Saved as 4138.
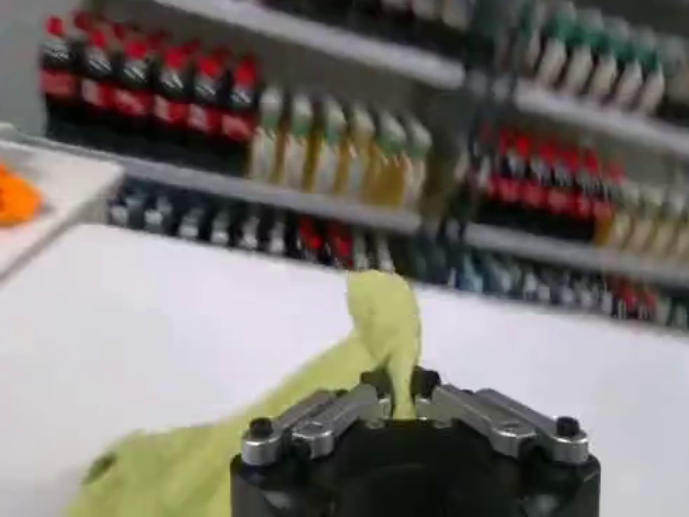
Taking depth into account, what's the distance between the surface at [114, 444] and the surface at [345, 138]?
90 centimeters.
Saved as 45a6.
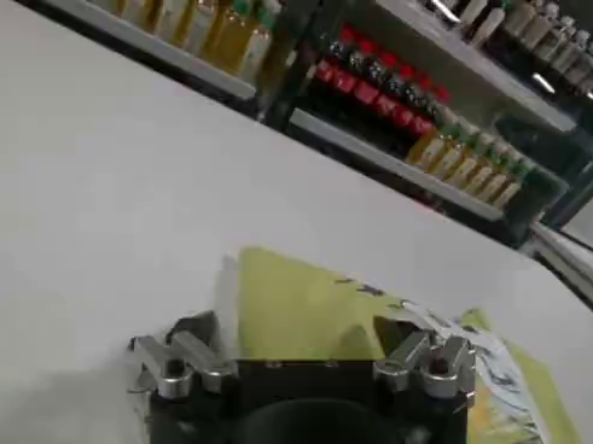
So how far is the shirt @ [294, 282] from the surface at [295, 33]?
81 centimeters.
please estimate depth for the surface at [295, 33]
95 centimeters.
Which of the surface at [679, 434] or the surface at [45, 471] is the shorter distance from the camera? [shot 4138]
The surface at [45, 471].
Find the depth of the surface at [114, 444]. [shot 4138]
32 centimeters.
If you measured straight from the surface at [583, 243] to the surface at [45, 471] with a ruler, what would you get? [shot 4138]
133 centimeters.
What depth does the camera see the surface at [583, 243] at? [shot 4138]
129 centimeters.
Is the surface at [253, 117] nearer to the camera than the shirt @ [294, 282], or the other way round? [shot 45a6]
The shirt @ [294, 282].
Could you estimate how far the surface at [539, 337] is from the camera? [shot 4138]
62 centimeters.
